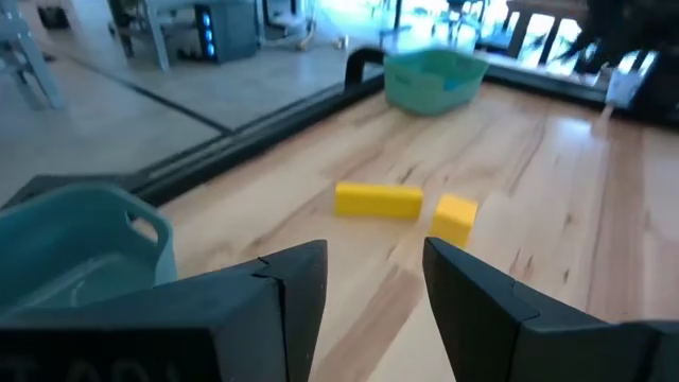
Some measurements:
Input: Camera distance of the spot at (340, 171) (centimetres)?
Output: 36.3 cm
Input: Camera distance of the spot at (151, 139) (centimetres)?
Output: 203.7 cm
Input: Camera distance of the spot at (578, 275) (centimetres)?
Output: 26.5 cm
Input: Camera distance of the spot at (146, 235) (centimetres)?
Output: 23.4 cm
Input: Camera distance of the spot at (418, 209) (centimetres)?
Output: 30.1 cm
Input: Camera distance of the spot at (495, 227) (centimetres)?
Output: 30.5 cm
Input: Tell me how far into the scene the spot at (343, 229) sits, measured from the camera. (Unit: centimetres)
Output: 29.4 cm
